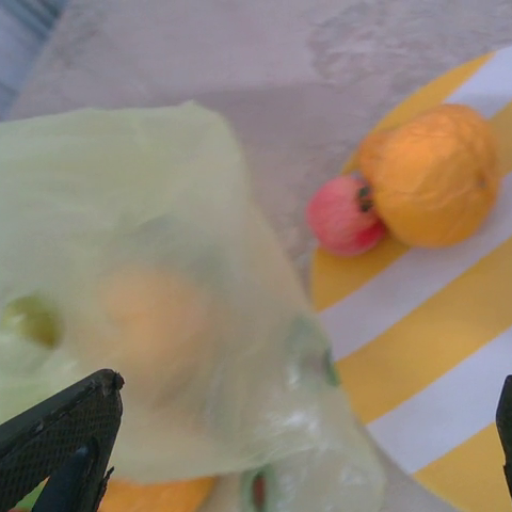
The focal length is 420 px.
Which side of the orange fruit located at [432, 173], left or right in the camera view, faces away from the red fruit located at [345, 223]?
right
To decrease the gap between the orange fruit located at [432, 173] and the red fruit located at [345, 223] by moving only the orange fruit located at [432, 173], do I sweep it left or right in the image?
left
